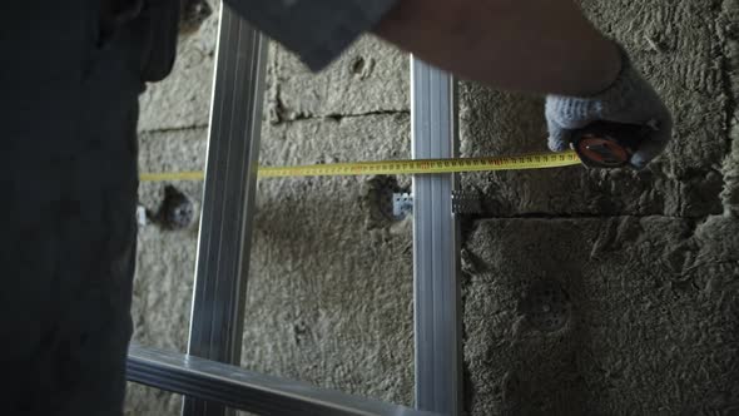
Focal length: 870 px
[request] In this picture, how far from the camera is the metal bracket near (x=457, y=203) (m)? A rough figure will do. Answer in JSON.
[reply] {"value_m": 1.2}
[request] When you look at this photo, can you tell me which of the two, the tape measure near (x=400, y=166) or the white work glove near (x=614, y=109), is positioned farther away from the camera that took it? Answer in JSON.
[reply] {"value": "tape measure"}
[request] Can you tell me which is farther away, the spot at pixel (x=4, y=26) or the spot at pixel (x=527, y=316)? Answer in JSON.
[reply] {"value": "spot at pixel (x=527, y=316)"}
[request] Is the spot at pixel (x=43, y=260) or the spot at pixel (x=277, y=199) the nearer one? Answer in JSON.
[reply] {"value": "spot at pixel (x=43, y=260)"}
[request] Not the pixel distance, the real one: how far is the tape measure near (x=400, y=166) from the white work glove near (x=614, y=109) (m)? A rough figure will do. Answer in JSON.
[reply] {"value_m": 0.4}
